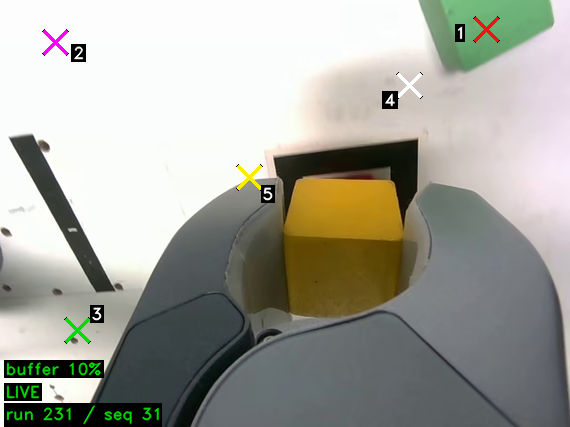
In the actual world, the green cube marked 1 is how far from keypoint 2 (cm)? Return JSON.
{"result_cm": 25}
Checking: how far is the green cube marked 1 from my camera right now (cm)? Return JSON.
{"result_cm": 16}
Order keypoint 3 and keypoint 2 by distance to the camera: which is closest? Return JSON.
{"result": "keypoint 2"}
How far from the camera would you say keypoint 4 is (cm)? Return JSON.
{"result_cm": 21}
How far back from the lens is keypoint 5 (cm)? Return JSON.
{"result_cm": 25}
